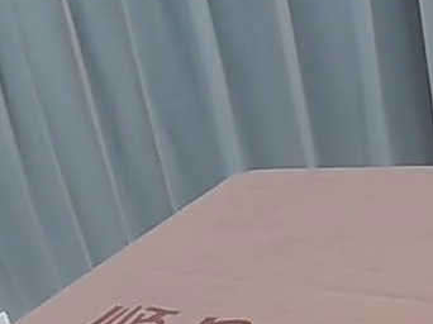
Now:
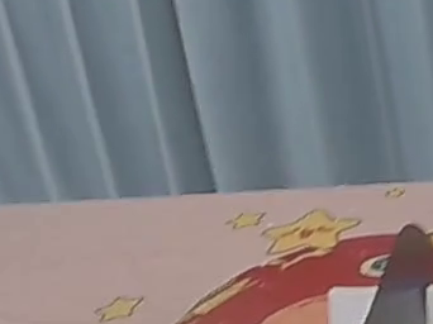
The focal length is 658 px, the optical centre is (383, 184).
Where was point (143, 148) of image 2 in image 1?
[351, 119]
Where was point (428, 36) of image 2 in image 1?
out of view
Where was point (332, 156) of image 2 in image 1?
out of view
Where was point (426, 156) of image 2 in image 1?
out of view
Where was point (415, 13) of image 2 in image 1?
out of view
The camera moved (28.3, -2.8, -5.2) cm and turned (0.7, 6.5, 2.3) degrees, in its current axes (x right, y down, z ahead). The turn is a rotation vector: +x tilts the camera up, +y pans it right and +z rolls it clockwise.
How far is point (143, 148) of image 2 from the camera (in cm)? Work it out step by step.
Match in image 1: (351, 119)
Lens distortion: too large to triangulate
Estimated depth ~ 128.9 cm
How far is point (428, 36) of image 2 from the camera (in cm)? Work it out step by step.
Match in image 1: out of view, so can't triangulate
Estimated depth ~ 106.9 cm
